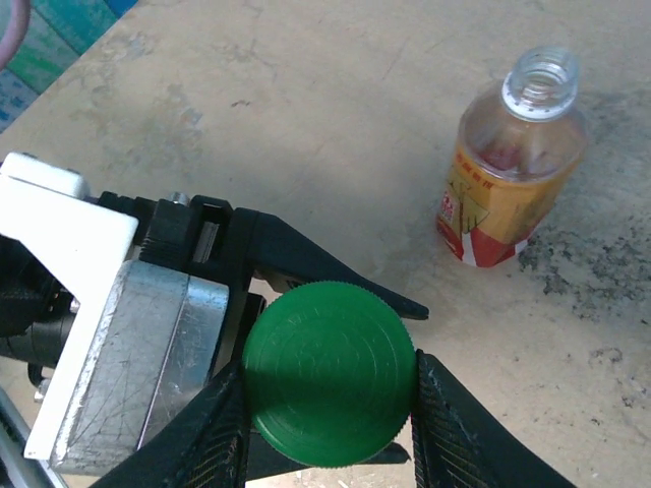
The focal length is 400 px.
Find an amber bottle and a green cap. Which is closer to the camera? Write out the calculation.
Amber bottle: at (514, 173), depth ≈ 20.3 cm
Green cap: at (329, 371), depth ≈ 8.5 cm
Depths: 8.5 < 20.3
Closer: green cap
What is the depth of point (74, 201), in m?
0.087
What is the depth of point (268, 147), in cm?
41.2
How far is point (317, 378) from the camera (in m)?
0.085
